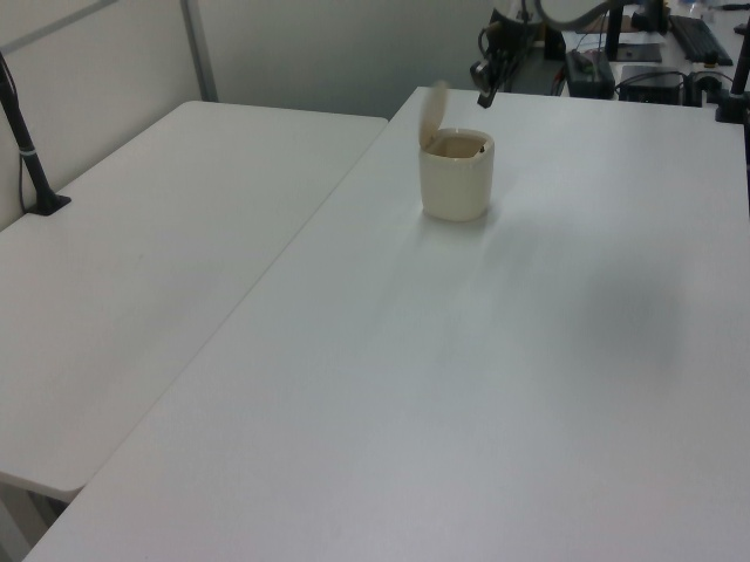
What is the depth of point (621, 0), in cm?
91.8
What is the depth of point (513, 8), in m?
1.077
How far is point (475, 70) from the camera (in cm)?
115.8
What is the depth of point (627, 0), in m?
0.916
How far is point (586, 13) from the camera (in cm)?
94.4
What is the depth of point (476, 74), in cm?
116.2
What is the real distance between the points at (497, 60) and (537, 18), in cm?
9.4
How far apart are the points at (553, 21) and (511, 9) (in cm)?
12.9
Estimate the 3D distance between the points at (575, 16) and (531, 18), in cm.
14.6
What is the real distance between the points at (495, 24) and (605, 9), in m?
0.221
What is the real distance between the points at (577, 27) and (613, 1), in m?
0.059
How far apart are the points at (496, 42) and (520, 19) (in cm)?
5.9
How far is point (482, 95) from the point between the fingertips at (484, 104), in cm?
2.8
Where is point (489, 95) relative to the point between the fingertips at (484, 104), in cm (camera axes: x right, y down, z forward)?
0.4, -0.9, -2.8
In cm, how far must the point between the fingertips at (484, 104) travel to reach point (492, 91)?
4.1
